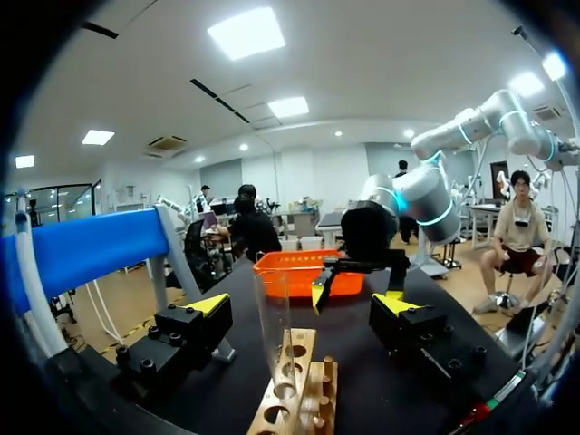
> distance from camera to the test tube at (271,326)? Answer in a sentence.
The range from the camera to the test tube at (271,326) is 0.4 ft.
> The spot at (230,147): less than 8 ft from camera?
no
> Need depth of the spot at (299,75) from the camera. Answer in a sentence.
The spot at (299,75) appears at a camera distance of 6.3 ft.
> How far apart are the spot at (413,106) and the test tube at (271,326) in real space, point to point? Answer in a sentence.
In the real scene, the spot at (413,106) and the test tube at (271,326) are separated by 13.0 ft, point to point.
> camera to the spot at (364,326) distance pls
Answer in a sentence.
Measured from the camera, the spot at (364,326) is 1.1 ft away.
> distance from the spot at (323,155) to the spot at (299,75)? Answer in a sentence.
As the crow flies, the spot at (323,155) to the spot at (299,75) is 9.9 ft.
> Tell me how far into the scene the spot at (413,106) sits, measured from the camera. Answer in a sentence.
Along the camera's viewing axis, the spot at (413,106) is 8.4 ft out.
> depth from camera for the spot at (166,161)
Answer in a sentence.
In this image, the depth of the spot at (166,161) is roughly 12.8 ft.
